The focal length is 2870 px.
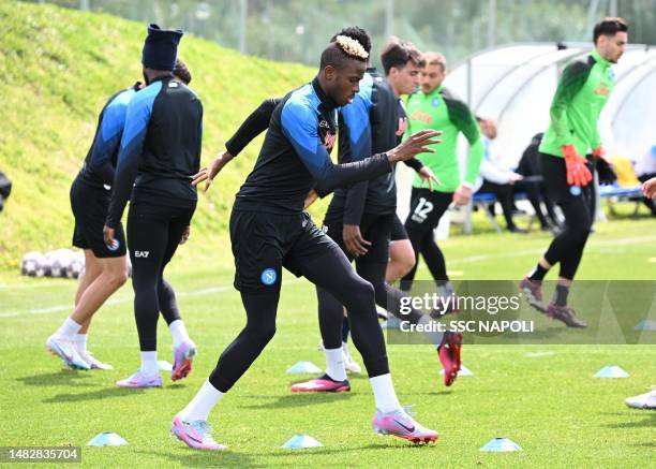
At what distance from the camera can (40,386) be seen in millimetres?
18578

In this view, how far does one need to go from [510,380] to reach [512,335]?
4247 mm

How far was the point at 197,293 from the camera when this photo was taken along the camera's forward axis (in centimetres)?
3083

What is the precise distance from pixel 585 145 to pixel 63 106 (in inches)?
835

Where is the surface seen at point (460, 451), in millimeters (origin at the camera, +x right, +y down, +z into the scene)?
(651, 1064, 14102)

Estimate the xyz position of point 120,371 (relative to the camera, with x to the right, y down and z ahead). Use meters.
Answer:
(-1.44, 0.95, 19.91)

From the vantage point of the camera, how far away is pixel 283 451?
1416cm

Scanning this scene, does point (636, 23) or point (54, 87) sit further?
point (636, 23)

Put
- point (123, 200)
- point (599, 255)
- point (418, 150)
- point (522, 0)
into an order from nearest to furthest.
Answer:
1. point (418, 150)
2. point (123, 200)
3. point (599, 255)
4. point (522, 0)

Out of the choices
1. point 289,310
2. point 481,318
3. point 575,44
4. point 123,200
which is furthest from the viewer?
point 575,44

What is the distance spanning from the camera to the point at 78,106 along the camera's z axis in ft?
147

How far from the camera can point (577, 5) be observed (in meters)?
68.6

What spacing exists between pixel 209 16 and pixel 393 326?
33.0 meters

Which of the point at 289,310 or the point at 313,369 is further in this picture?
the point at 289,310

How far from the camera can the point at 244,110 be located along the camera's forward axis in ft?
171

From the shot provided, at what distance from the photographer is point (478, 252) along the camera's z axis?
4050 cm

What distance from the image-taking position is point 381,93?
706 inches

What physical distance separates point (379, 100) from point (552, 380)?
239 centimetres

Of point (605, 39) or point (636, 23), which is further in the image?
point (636, 23)

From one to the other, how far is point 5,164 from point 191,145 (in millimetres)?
21725

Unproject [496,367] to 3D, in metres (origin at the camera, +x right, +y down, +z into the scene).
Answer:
(1.19, 0.94, 20.25)

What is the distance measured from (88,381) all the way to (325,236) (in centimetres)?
479

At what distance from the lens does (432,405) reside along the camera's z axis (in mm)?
17141
